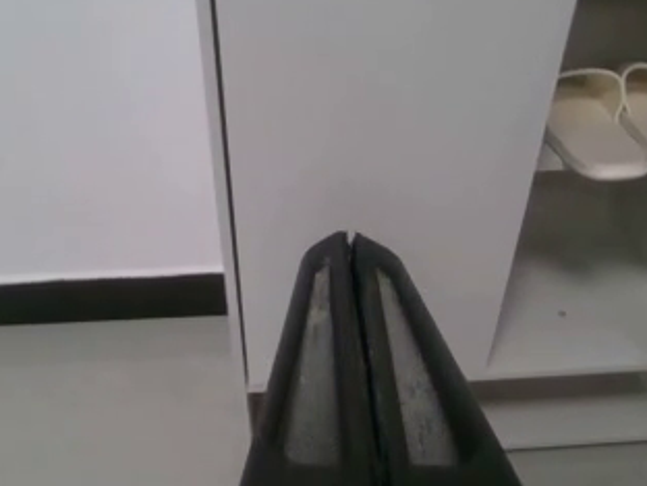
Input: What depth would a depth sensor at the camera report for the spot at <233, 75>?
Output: 481 millimeters
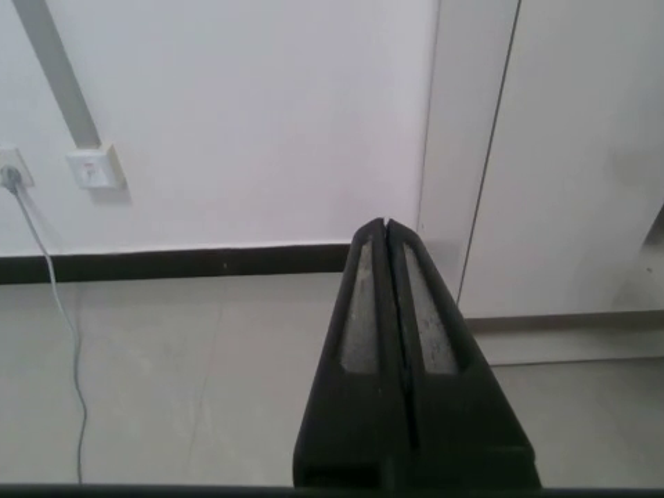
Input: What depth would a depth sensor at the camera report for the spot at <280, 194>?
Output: 861 millimeters
